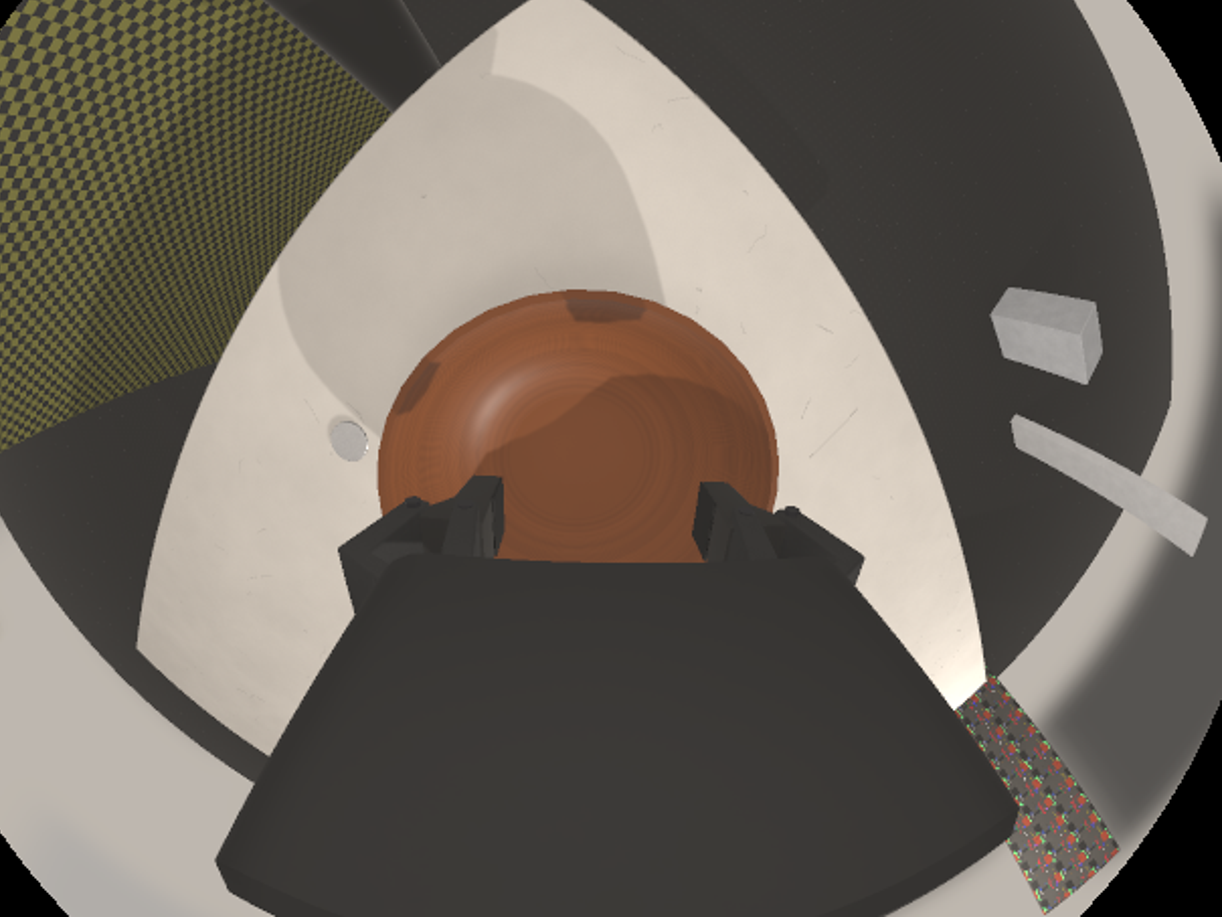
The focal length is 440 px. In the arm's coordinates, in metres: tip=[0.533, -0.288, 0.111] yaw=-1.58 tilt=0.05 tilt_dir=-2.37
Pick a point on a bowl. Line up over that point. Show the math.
Bowl: pixel (581, 426)
Where the gripper would land: (590, 445)
Error right in the image: about -0.004 m
Error up in the image: about 0.009 m
Image right, in the arm's axes = (cos(yaw), sin(yaw)) = (cos(-1.58), sin(-1.58)) = (-0.009, -1.000)
Image up, in the arm's axes = (-sin(yaw), cos(yaw)) = (1.000, -0.009)
Move = error right * image right + error up * image up = -0.004 * (-0.009, -1.000) + 0.009 * (1.000, -0.009) = (0.009, 0.004) m
Target = tip + move = (0.533, -0.288) + (0.009, 0.004) = (0.542, -0.284) m
Distance to move = sqrt(0.009^2 + 0.004^2) = 0.010 m
Lined up already (within 0.02 m)? 0.010 < 0.02, so yes
